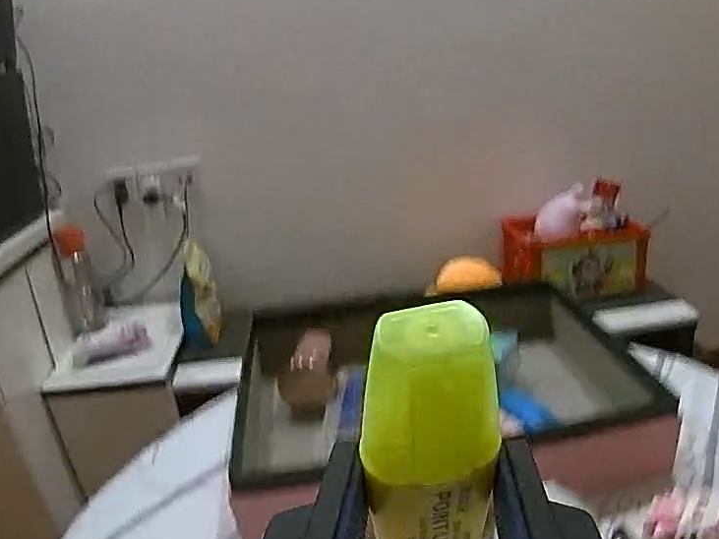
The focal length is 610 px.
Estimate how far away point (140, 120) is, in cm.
129.3
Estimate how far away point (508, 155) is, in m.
1.496
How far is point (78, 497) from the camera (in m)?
1.167
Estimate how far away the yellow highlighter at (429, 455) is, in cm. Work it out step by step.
Real size ≈ 2.5 cm
Edges: (361, 461), (498, 451)
Size in the image = √((498 - 361)² + (461 - 451)²) = 137 px
Depth = focal length × real size / size in the image = 610 × 2.5 / 137 = 11.1 cm
